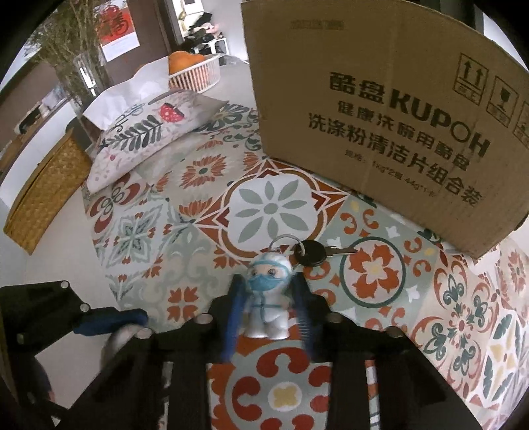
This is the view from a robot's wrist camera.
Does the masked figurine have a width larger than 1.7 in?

No

